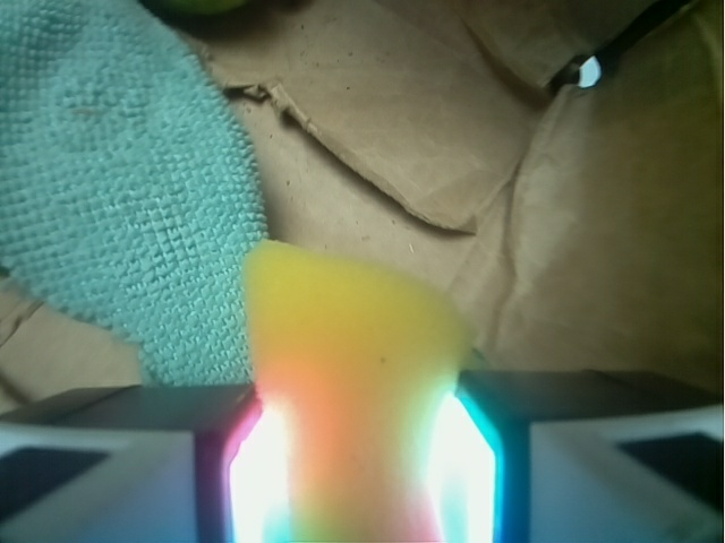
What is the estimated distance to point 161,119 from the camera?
0.272 feet

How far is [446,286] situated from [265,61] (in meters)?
0.09

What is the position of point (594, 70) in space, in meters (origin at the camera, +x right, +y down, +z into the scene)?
(0.067, -0.055, 0.094)

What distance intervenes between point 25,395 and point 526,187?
0.457 feet

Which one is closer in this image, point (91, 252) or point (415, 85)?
point (91, 252)

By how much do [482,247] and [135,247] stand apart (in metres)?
0.09

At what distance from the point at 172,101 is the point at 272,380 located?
68mm

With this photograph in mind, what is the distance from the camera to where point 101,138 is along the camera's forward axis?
79 mm

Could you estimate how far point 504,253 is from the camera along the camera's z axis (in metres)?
0.10

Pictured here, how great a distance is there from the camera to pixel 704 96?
65mm

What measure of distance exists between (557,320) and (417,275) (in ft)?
0.12

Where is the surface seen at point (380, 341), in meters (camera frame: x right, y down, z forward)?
(0.008, 0.015, 0.087)

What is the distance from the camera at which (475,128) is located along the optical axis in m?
0.11

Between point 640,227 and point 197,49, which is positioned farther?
point 197,49

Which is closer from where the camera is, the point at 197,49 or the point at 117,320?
the point at 117,320

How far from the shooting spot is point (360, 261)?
100 millimetres

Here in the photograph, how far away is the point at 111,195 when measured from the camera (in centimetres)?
7.9

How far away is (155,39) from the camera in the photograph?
0.08m

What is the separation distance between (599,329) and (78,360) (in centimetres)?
12.2

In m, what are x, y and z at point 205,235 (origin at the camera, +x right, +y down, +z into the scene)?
(-0.031, -0.009, 0.083)

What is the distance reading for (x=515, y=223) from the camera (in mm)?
101
